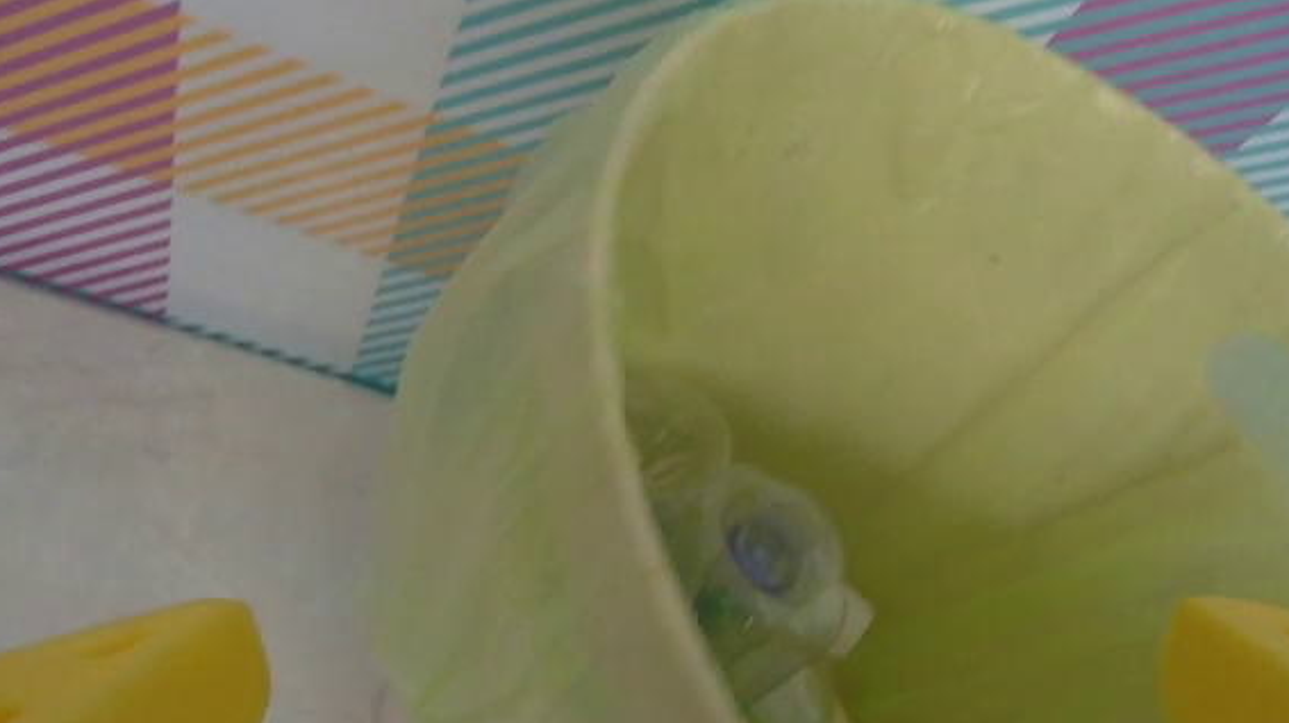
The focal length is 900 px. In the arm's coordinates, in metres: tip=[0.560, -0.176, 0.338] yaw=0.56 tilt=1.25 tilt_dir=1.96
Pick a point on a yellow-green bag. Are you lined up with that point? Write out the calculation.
Yellow-green bag: pixel (1012, 330)
Spot straight below the gripper: (617, 719)
Gap right in the picture ≈ 0.161 m
Gap up in the picture ≈ 0.170 m
Picture right, in the arm's axes = (cos(yaw), sin(yaw)) = (cos(0.56), sin(0.56)) = (0.847, 0.531)
Picture up, in the arm's axes = (-sin(yaw), cos(yaw)) = (-0.531, 0.847)
Move = gap right × picture right + gap up × picture up = 0.161 × (0.847, 0.531) + 0.170 × (-0.531, 0.847) = (0.046, 0.229) m
Target = tip + move = (0.560, -0.176) + (0.046, 0.229) = (0.606, 0.053) m
Length of the move = √(0.046² + 0.229²) = 0.234 m
Lined up (within 0.02 m)? 0.234 ≥ 0.02, so no
